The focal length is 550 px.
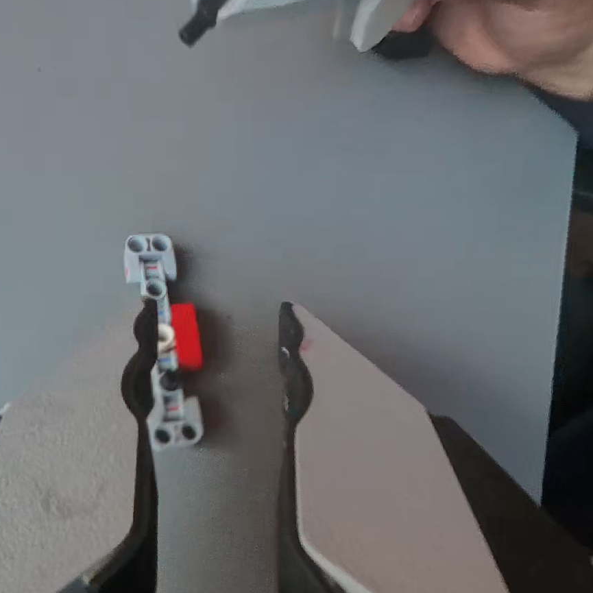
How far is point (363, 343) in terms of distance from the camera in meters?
0.205

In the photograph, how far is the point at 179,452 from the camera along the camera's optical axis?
0.165m

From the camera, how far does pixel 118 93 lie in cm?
21.5

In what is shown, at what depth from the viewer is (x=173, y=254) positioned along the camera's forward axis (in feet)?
0.613

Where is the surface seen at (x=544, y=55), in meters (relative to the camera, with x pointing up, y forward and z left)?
(0.094, 0.251, -0.095)

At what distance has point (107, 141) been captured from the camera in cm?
20.4

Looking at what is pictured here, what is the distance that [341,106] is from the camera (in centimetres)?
25.1

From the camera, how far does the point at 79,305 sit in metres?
0.174

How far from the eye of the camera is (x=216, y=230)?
0.668 ft

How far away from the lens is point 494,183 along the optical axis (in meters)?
0.262
